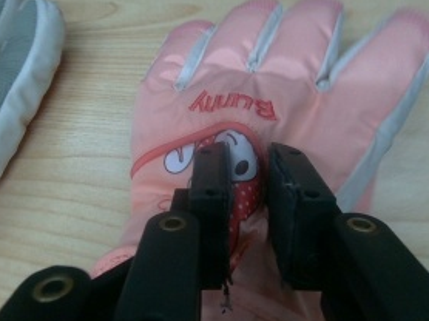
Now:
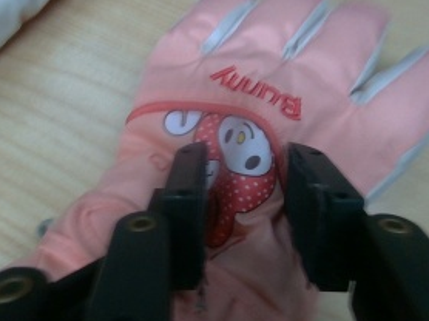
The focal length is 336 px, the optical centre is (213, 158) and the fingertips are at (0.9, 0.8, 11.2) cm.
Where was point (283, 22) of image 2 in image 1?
[241, 40]
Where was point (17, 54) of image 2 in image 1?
[30, 154]
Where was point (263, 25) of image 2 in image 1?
[223, 48]
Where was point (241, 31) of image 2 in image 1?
[205, 60]
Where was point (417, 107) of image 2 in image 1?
[384, 74]
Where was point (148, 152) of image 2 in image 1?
[156, 199]
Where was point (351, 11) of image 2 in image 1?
[301, 11]
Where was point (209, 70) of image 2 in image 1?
[187, 103]
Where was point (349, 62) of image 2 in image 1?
[309, 56]
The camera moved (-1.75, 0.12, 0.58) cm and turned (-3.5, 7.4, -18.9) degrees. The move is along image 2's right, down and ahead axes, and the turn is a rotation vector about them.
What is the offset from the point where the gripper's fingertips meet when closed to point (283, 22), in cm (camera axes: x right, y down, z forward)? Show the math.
In image 1: (241, 40)
Lens distortion: small
With the camera's turn undone = (241, 40) rotated by (3.5, -7.4, 18.9) degrees = (239, 27)
Disparity in x = 239 - 283 = -44 px
Pixels from centre = 239 - 213 = 26 px
Depth = (focal length · move right - pixels from centre · move ahead) / disparity = (336 · (-1.75) - 26 · 0.58) / (-44) = (-588 - 15.08) / (-44) = -603.08 / (-44) = 13.7 cm
Right of the camera = (x - centre x) · depth / focal length = (283 - 213) · 13.7 / 336 = 2.9 cm
Down from the camera = (y - centre y) · depth / focal length = (22 - 158) · 13.7 / 336 = -5.5 cm
From the fingertips = (right, down, depth) - fingertips = (2.9, -5.5, 13.7) - (0.9, 0.8, 11.2) = (2.0, -6.3, 2.5) cm
Between the fingers? no
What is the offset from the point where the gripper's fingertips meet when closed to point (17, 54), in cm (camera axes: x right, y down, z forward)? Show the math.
In image 1: (30, 154)
Lens distortion: small
With the camera's turn undone = (30, 154) rotated by (3.5, -7.4, 18.9) degrees = (-16, 60)
Disparity in x = -16 - 17 = -33 px
Pixels from centre = -16 - 213 = -229 px
Depth = (focal length · move right - pixels from centre · move ahead) / disparity = (336 · (-1.75) - (-229) · 0.58) / (-33) = (-588 - (-132.82)) / (-33) = -455.18 / (-33) = 13.8 cm
Right of the camera = (x - centre x) · depth / focal length = (17 - 213) · 13.8 / 336 = -8.1 cm
Down from the camera = (y - centre y) · depth / focal length = (54 - 158) · 13.8 / 336 = -4.3 cm
From the fingertips = (right, down, depth) - fingertips = (-8.1, -4.3, 13.8) - (0.9, 0.8, 11.2) = (-9.0, -5.1, 2.6) cm
Between the fingers? no
